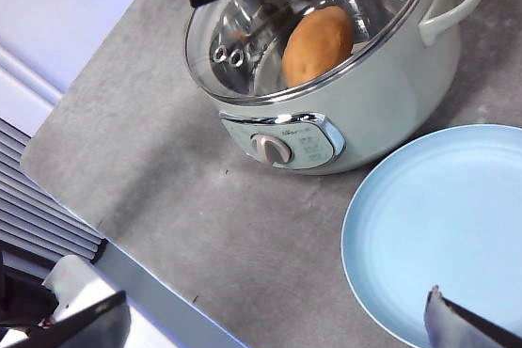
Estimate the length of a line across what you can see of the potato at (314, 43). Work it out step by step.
True size ~ 7.3 cm
Endpoints: (282, 60), (351, 25)
Apparent size = sqrt((351 - 282)**2 + (60 - 25)**2) = 77 px
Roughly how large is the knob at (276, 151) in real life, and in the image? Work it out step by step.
True size ~ 3.8 cm
Endpoints: (252, 143), (290, 156)
Apparent size = sqrt((290 - 252)**2 + (156 - 143)**2) = 40 px
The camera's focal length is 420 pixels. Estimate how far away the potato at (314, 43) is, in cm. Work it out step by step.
Depth = focal length * true size / apparent size = 420 * 7.3 / 77 = 39.8 cm
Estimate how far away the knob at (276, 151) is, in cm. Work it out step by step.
Depth = focal length * true size / apparent size = 420 * 3.8 / 40 = 39.9 cm
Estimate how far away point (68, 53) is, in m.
1.344
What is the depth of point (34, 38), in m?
1.265
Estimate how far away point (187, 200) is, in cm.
53.5
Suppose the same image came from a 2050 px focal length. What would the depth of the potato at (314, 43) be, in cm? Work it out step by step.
Depth = focal length * true size / apparent size = 2050 * 7.3 / 77 = 194.4 cm
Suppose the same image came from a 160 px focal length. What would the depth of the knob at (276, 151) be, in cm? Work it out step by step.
Depth = focal length * true size / apparent size = 160 * 3.8 / 40 = 15.2 cm
